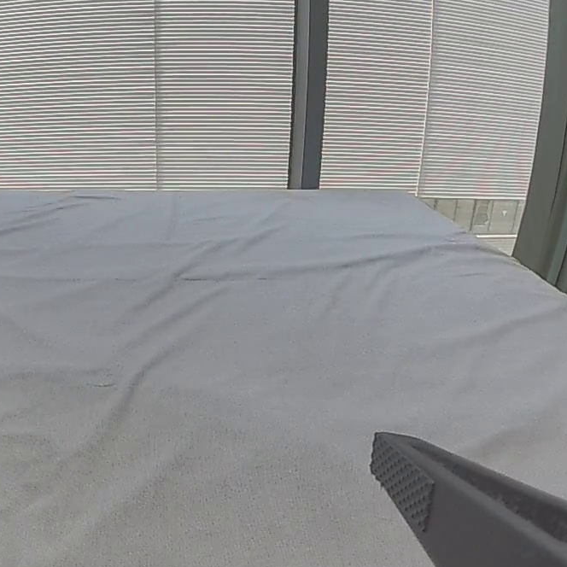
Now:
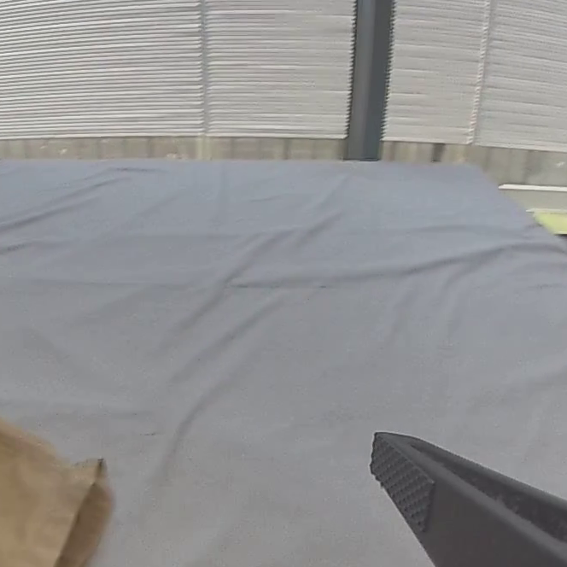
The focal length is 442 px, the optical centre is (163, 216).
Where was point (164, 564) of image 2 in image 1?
[123, 484]
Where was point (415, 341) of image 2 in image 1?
[348, 314]
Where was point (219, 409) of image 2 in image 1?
[170, 365]
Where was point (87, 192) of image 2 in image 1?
[47, 214]
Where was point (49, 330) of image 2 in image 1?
[13, 313]
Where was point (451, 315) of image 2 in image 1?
[381, 296]
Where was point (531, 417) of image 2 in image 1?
[459, 365]
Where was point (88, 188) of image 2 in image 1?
[48, 211]
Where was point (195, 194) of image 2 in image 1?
[147, 215]
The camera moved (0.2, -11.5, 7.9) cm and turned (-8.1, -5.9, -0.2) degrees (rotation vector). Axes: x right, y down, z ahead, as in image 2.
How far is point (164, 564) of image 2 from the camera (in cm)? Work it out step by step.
In image 1: (123, 484)
Lens distortion: too large to triangulate
Depth by eye ≈ 33.5 cm
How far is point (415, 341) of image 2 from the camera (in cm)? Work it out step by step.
In image 1: (348, 314)
Lens distortion: too large to triangulate
Depth by eye ≈ 57.2 cm
